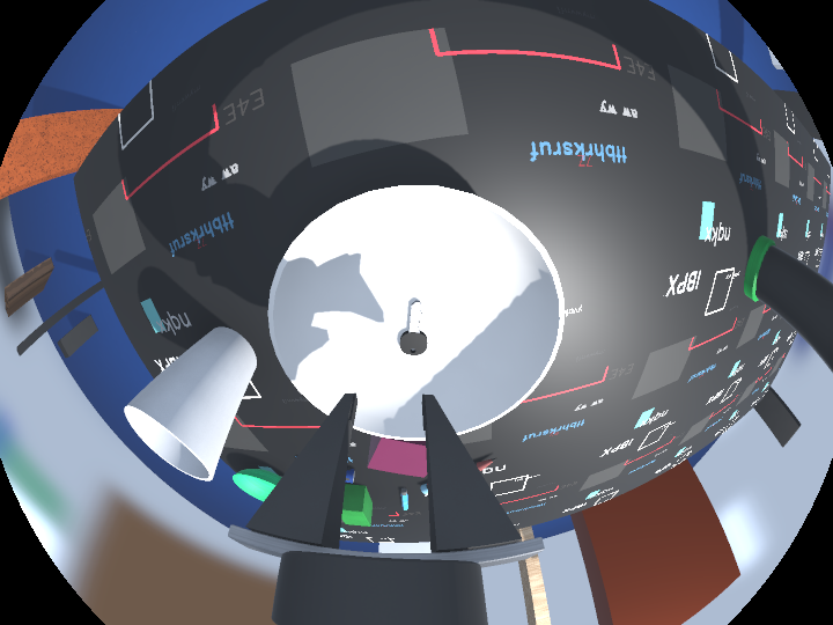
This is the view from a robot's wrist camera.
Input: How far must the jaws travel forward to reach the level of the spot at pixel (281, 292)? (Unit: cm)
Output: 1
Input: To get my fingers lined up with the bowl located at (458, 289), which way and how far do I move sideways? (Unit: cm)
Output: 4 to the right
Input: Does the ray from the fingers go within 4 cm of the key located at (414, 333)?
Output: Yes.
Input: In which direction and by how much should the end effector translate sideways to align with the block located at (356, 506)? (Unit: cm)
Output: 6 to the left
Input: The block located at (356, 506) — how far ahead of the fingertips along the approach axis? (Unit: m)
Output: 0.02
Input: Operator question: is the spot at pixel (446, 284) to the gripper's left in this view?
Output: No.
